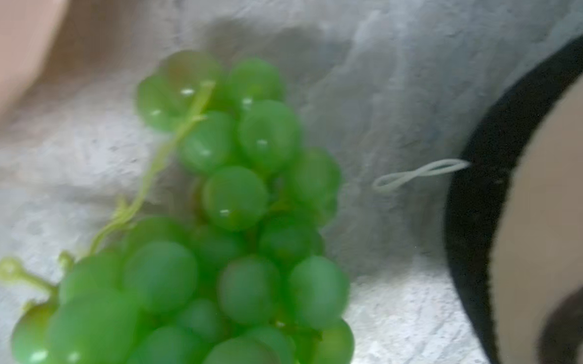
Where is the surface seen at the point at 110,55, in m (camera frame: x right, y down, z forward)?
(-0.064, -0.042, 0.129)

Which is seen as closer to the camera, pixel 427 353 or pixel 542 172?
pixel 542 172

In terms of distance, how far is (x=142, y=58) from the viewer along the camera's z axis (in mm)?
130

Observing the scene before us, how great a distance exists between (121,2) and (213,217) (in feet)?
0.276

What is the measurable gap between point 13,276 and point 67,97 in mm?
66

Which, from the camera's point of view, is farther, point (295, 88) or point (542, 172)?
point (295, 88)

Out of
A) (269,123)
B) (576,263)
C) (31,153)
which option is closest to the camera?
(576,263)

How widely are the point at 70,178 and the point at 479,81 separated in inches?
6.54

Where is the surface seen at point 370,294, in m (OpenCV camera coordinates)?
(0.035, 0.046, 0.139)

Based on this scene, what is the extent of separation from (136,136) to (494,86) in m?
0.146

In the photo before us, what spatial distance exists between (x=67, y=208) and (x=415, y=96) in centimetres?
14.2

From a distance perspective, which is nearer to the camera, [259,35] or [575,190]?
[575,190]

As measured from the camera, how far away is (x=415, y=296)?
0.140 m

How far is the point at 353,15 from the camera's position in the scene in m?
0.135

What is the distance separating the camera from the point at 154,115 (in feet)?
0.357

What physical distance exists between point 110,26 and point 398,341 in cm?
16.3

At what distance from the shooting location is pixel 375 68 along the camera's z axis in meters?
0.136

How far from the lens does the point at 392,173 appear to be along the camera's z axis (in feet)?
0.453

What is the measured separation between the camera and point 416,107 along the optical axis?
138 millimetres

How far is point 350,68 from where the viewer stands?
136 millimetres

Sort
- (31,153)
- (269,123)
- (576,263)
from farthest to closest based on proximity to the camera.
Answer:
(31,153) > (269,123) > (576,263)

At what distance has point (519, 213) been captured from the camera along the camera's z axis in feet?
0.278

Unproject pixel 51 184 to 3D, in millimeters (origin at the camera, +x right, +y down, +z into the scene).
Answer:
(-88, 2, 131)
